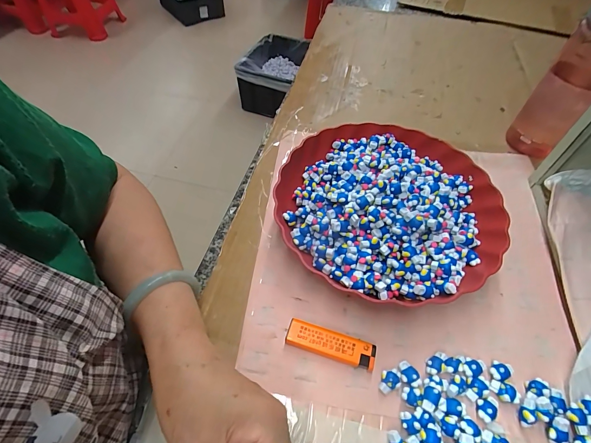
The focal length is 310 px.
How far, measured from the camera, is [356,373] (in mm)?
277

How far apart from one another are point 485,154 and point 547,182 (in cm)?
9.1

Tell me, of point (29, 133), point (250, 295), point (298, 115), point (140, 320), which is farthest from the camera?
point (298, 115)

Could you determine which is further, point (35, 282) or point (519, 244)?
point (519, 244)

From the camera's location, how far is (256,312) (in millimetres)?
309

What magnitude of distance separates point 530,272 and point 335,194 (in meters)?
0.231

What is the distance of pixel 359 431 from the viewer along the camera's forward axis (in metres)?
0.252

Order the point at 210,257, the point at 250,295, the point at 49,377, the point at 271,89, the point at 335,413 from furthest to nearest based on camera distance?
1. the point at 271,89
2. the point at 210,257
3. the point at 250,295
4. the point at 335,413
5. the point at 49,377

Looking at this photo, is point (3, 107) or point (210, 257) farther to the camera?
point (210, 257)

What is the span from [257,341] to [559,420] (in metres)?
0.252

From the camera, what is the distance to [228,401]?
7.44 inches

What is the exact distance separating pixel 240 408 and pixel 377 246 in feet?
0.611

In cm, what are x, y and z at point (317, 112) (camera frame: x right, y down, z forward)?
(3.6, -17.6, 50.5)

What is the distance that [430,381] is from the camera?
10.44 inches

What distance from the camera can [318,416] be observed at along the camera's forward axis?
0.845 ft

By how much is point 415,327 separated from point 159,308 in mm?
235

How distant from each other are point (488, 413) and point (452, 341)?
0.202ft

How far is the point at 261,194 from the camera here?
0.402m

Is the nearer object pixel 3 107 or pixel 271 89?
pixel 3 107

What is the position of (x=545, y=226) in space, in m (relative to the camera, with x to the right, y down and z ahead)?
(0.290, 0.006, 0.363)

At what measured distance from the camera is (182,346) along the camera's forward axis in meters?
0.212

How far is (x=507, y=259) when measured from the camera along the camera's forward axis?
0.350 m

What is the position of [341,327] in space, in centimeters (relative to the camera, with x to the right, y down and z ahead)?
(4.4, 10.3, 30.3)
